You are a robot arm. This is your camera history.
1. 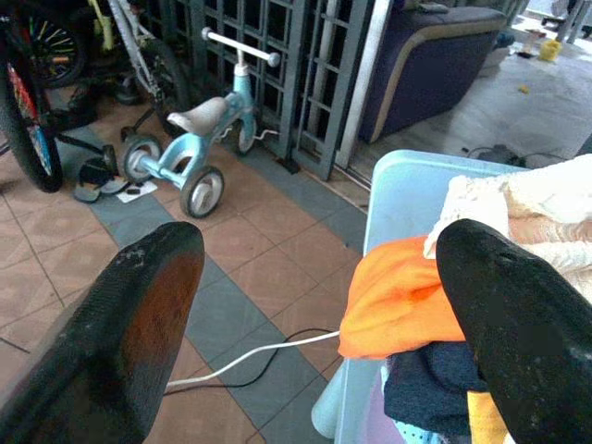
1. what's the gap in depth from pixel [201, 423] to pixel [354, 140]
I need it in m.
About 0.59 m
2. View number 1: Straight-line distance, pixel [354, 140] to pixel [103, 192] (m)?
About 0.89 m
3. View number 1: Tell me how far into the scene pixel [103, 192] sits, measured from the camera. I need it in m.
About 1.23 m
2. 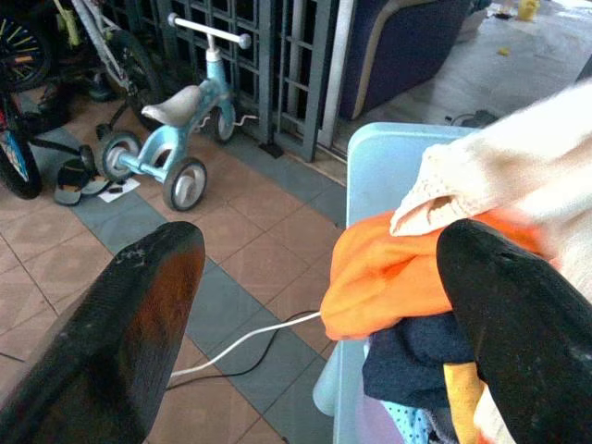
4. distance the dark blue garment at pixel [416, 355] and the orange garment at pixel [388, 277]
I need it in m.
About 0.05 m
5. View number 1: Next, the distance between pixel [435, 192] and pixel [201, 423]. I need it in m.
About 0.70 m
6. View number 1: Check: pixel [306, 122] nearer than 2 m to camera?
Yes
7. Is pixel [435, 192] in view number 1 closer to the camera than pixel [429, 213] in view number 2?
No
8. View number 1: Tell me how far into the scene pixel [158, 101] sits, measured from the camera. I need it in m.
About 1.40 m
